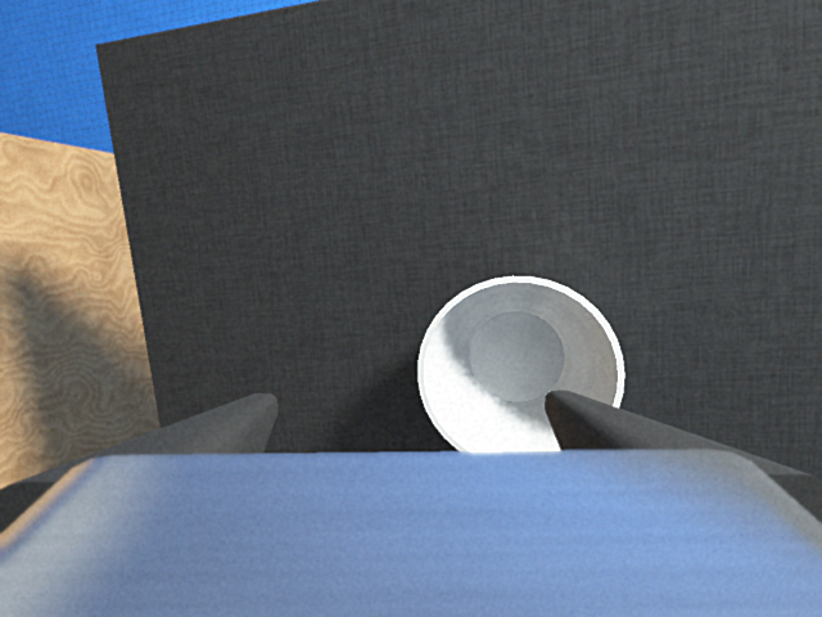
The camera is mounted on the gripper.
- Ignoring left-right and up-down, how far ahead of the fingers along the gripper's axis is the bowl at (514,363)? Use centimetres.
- 13.7 centimetres forward.
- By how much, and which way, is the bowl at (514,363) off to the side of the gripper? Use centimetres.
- Close to 5.9 centimetres to the right.
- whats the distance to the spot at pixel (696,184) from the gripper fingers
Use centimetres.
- Around 20.6 centimetres, I'd say.
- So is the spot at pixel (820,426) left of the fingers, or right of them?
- For the spot at pixel (820,426), it's right.
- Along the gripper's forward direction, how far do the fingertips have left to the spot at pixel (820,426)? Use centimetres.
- 10.6 centimetres ahead.
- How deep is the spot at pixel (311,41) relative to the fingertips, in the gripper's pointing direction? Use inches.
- Roughly 7.4 inches.
